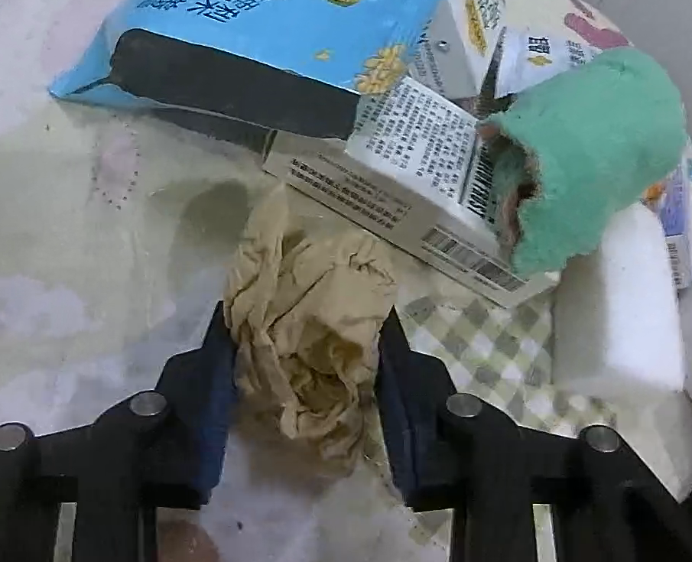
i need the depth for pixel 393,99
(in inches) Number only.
5.9

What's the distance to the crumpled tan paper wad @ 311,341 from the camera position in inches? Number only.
4.2

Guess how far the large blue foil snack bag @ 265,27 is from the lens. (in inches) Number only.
4.1

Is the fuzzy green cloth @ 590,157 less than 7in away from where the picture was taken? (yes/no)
yes

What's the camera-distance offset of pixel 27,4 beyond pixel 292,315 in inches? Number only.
1.2

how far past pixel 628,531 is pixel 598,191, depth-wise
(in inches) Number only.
2.9

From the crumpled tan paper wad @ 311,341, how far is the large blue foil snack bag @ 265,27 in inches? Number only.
3.1

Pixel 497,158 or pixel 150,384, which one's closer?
pixel 150,384

